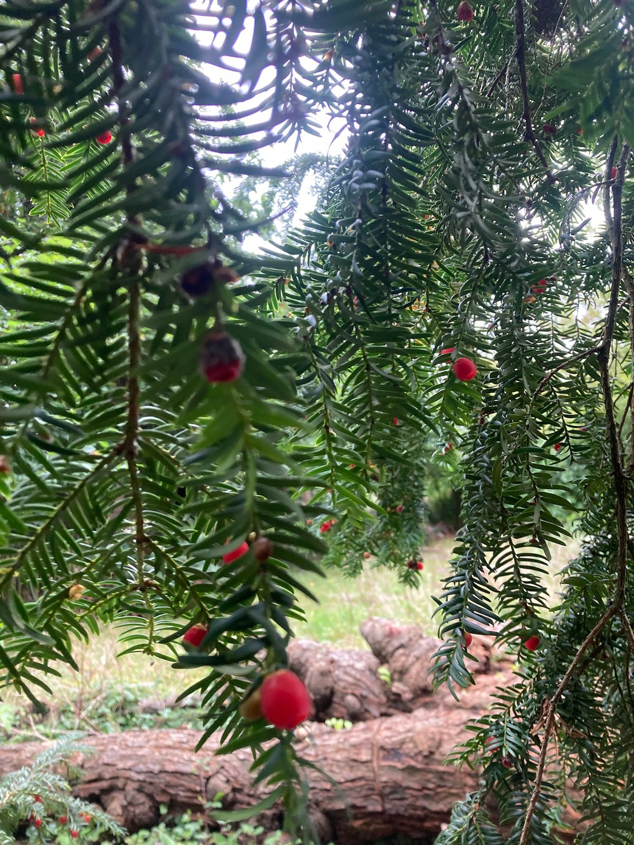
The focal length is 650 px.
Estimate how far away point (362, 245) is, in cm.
28.8
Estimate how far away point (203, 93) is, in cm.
22.5
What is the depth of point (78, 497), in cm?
25.1
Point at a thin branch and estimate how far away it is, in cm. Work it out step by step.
Pixel: (133, 308)
Edges: (112, 17), (142, 583)
Span in the image = sqrt((142 - 112)^2 + (583 - 17)^2) = 567 px
Real span ≈ 20.0 cm
Distance = focal length * real span / span in the image = 650 * 20.0 / 567 = 22.9 cm
